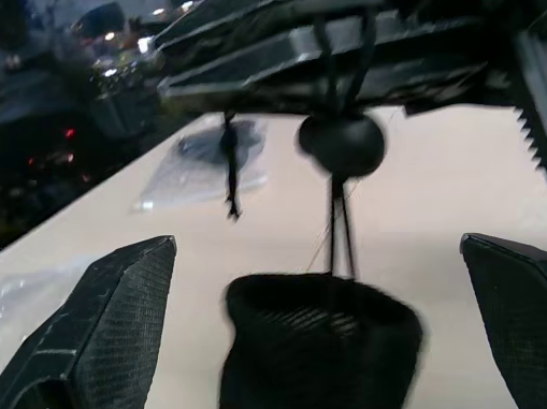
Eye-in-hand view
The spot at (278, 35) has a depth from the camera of 9.2 cm.
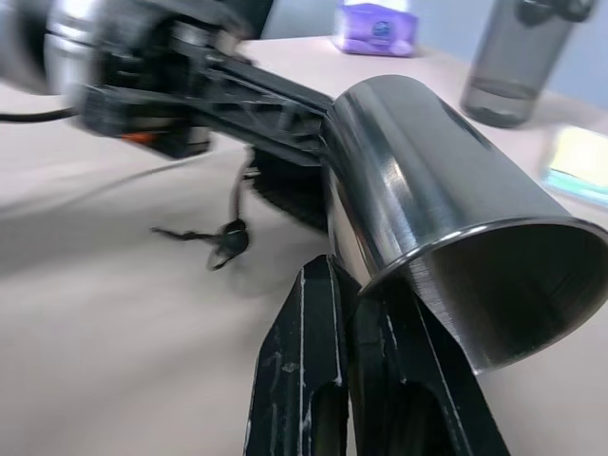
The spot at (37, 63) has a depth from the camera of 14.4 cm.
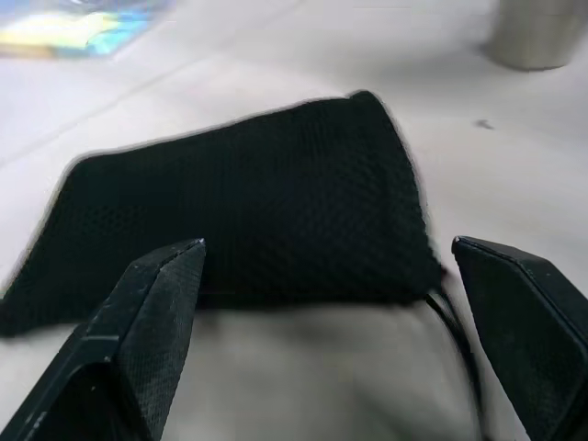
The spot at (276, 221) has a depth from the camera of 11.4 cm.
